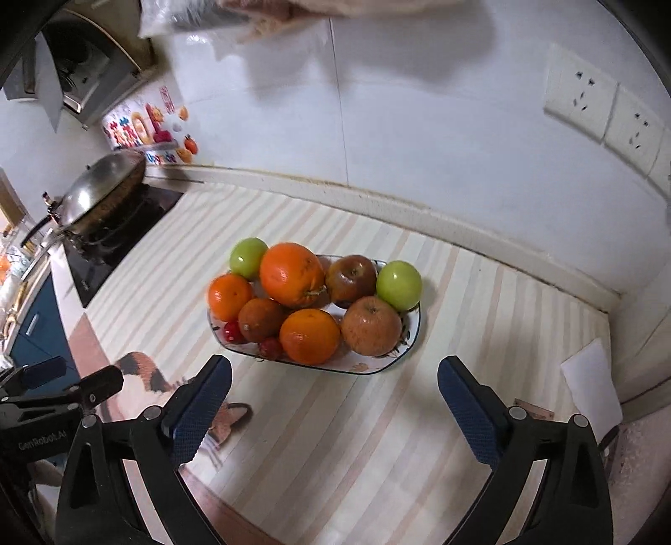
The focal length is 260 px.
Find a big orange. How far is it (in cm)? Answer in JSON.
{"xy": [310, 333], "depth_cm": 26.2}
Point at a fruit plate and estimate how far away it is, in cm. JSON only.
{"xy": [346, 360], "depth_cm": 28.5}
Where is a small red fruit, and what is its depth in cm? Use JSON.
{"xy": [231, 330], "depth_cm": 29.5}
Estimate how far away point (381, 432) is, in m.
0.247
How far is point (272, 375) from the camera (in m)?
0.298
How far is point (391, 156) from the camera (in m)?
0.341
